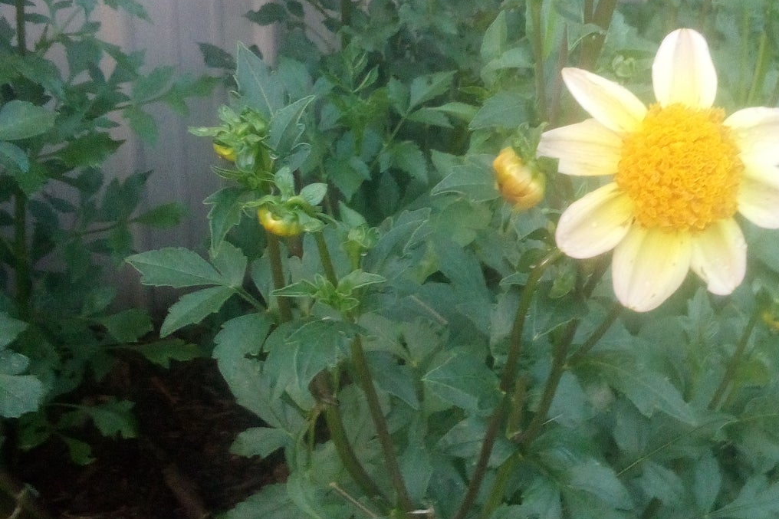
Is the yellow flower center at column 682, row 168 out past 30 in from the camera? no
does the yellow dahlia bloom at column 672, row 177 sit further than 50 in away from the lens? no
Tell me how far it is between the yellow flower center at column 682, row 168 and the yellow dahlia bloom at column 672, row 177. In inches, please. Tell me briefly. 0.2 in
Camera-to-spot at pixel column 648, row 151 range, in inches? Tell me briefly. It's 21.6 in away.
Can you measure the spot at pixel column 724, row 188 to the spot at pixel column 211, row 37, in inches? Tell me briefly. It comes to 30.4 in.
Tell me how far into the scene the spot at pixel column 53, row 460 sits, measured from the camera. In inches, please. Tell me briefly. Maybe 42.5 in.
